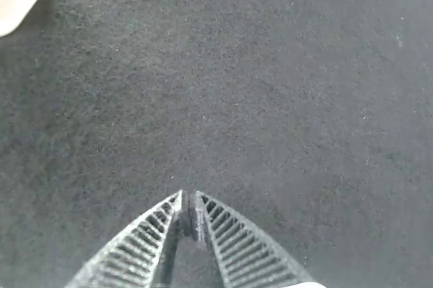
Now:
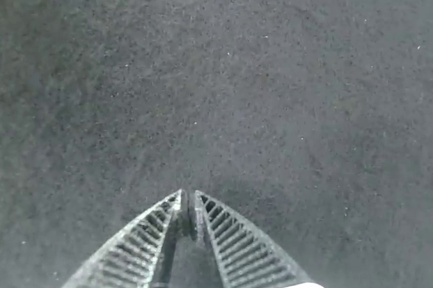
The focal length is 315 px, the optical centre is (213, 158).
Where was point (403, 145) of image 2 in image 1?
[353, 201]
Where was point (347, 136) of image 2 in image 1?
[305, 191]
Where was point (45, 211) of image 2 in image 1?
[26, 256]
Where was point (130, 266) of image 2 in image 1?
moved
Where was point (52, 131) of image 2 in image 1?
[39, 181]
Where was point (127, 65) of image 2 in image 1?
[113, 123]
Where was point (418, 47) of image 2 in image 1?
[364, 117]
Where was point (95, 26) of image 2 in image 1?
[86, 89]
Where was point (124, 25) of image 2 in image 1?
[113, 89]
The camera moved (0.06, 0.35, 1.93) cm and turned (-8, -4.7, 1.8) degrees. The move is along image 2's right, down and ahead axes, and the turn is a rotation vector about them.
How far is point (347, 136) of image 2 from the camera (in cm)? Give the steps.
Match in image 1: (305, 191)
Lens distortion: small
With the camera's turn undone = (305, 191) rotated by (8, 4.7, -1.8) degrees = (334, 144)
Parallax in x = 334 - 347 = -13 px
Pixels from centre = 334 - 213 = 121 px
Depth = (focal length · move right - pixels from centre · move ahead) / parallax = (315 · 0.06 - 121 · 1.93) / (-13) = (18.9 - 233.53) / (-13) = -214.63 / (-13) = 16.5 cm
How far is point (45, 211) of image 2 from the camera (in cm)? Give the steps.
Match in image 1: (26, 256)
Lens distortion: small
With the camera's turn undone = (26, 256) rotated by (8, 4.7, -1.8) degrees = (67, 211)
Parallax in x = 67 - 45 = 22 px
Pixels from centre = 67 - 213 = -146 px
Depth = (focal length · move right - pixels from centre · move ahead) / parallax = (315 · 0.06 - (-146) · 1.93) / 22 = (18.9 - (-281.78)) / 22 = 300.68 / 22 = 13.7 cm
